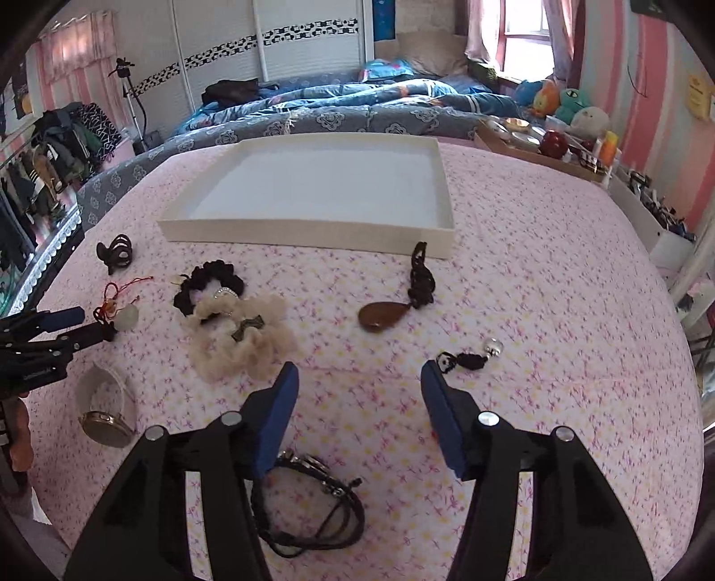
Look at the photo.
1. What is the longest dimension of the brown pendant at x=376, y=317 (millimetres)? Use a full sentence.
The actual length of the brown pendant at x=376, y=317 is close to 32 millimetres.
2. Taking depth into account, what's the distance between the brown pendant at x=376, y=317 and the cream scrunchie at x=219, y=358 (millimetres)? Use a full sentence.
In the real scene, the brown pendant at x=376, y=317 and the cream scrunchie at x=219, y=358 are separated by 117 millimetres, point to point.
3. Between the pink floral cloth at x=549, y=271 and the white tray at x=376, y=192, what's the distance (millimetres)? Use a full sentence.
The distance of the pink floral cloth at x=549, y=271 from the white tray at x=376, y=192 is about 218 millimetres.
